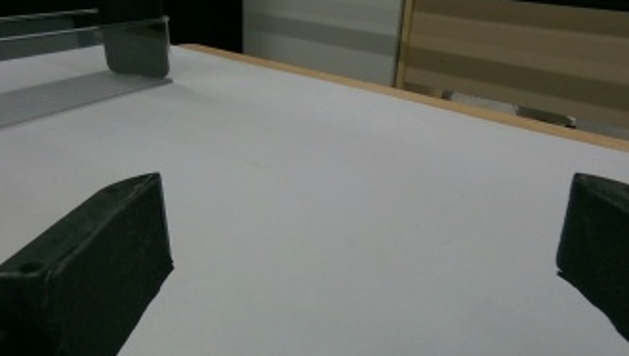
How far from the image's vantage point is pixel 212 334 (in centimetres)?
18.3

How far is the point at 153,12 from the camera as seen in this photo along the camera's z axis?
17.66 inches

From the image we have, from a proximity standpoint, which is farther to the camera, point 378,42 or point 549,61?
point 378,42

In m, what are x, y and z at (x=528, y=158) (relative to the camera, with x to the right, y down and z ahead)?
(0.178, -0.016, 0.338)

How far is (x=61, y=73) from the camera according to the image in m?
0.384

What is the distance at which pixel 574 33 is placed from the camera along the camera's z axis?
3.874 feet

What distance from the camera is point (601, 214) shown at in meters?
0.085

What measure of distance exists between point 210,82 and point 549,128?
392 millimetres

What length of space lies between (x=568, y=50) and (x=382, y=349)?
4.429ft

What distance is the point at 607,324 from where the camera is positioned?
19.0 centimetres

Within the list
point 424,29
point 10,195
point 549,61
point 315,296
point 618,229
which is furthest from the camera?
point 424,29

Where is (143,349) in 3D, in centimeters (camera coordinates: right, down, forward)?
(-7.0, 7.1, 17.5)

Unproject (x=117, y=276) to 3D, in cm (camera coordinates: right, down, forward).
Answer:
(-3.4, 1.7, 7.4)

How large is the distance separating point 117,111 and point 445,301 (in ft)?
1.147

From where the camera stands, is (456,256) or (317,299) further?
(456,256)

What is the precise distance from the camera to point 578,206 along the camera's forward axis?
0.300 ft

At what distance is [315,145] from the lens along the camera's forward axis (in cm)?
34.9

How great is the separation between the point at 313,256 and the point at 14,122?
0.312m

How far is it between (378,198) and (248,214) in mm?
87

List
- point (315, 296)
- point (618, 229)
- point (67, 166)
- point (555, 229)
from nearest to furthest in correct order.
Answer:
1. point (618, 229)
2. point (315, 296)
3. point (555, 229)
4. point (67, 166)

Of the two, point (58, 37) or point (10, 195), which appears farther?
point (58, 37)

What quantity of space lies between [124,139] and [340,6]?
4.480ft

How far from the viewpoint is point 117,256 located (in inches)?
2.90
